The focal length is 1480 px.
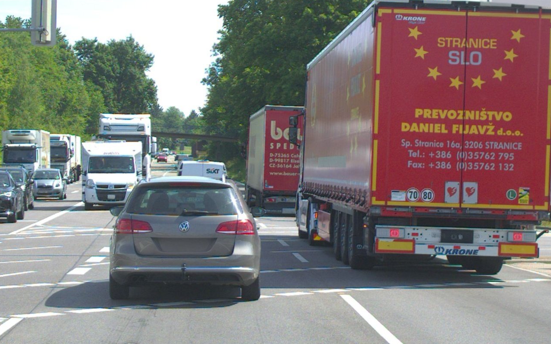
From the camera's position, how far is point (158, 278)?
16.1 meters

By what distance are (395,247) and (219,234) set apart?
202 inches

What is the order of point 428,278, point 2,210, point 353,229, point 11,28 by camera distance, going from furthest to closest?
point 2,210 > point 11,28 > point 353,229 > point 428,278

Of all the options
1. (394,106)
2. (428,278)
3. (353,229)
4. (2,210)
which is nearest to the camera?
(394,106)

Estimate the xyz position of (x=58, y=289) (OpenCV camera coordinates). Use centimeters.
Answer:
(-278, 149, 1885)

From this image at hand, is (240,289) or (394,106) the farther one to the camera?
(394,106)

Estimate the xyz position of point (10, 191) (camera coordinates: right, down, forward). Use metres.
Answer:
(-7.60, 0.55, 42.31)

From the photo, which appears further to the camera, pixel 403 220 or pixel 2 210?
pixel 2 210

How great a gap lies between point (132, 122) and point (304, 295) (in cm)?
5042

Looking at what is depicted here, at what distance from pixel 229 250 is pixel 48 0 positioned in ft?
76.6

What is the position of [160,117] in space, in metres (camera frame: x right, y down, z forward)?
(-5.32, -2.49, 68.38)

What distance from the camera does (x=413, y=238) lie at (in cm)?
2065

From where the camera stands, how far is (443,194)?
67.1 feet

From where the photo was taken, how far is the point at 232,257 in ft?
52.9

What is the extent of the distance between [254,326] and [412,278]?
7539 mm

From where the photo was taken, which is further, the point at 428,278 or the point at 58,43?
the point at 58,43

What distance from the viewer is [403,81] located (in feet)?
67.1

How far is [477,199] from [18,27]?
2035 cm

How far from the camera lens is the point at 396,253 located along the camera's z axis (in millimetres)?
20658

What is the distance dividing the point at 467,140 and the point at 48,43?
1982cm

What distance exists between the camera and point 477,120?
20.5 meters

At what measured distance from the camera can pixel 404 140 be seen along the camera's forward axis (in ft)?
67.1

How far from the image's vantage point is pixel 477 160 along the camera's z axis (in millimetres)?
20479
